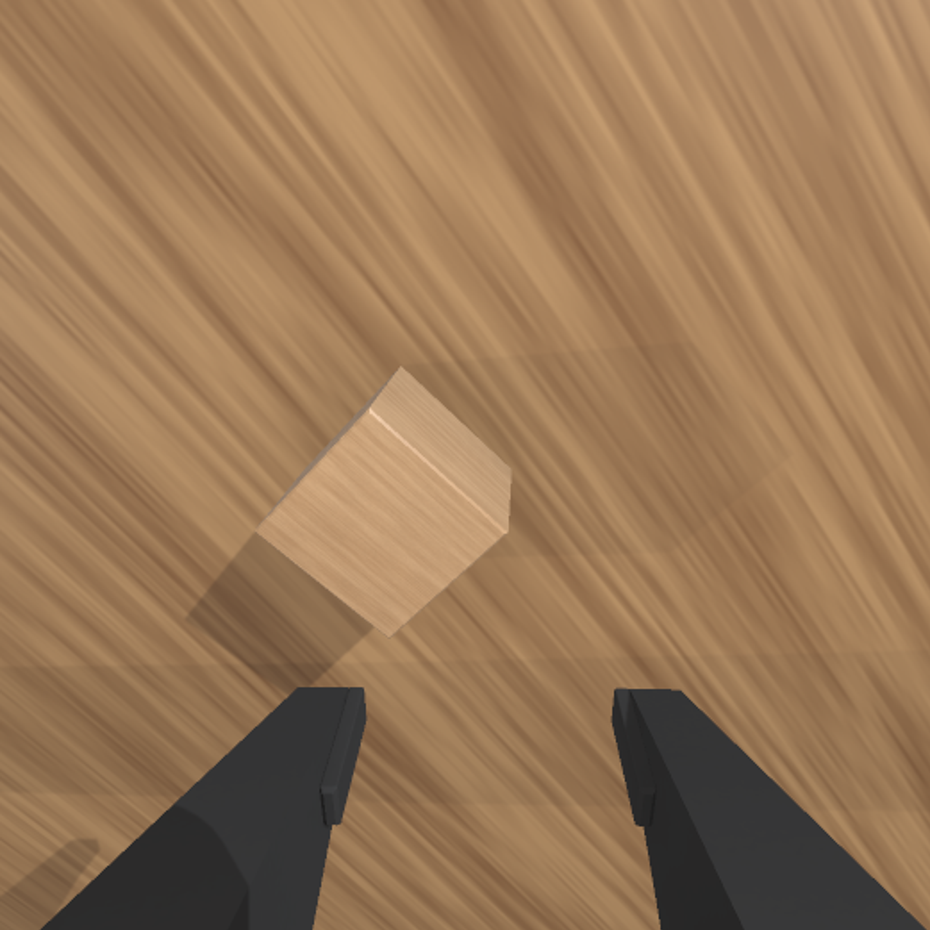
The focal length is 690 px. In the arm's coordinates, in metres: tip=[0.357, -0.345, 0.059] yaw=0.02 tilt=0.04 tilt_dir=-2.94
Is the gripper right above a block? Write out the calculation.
Block: pixel (393, 506)
Where the gripper would land: (511, 410)
Offset right in the picture: about -0.030 m
Offset up in the picture: about -0.012 m
Picture right, in the arm's axes = (cos(yaw), sin(yaw)) = (cos(0.02), sin(0.02)) = (1.000, 0.020)
Picture up, in the arm's axes = (-sin(yaw), cos(yaw)) = (-0.020, 1.000)
Move = offset right * picture right + offset up * picture up = -0.030 * (1.000, 0.020) + (-0.012) * (-0.020, 1.000) = (-0.030, -0.013) m
New position = tip + move = (0.357, -0.345) + (-0.030, -0.013) = (0.327, -0.358) m
Distance to move = sqrt((-0.030)^2 + (-0.013)^2) = 0.033 m
Lined up (within 0.02 m)? 0.033 >= 0.02, so no
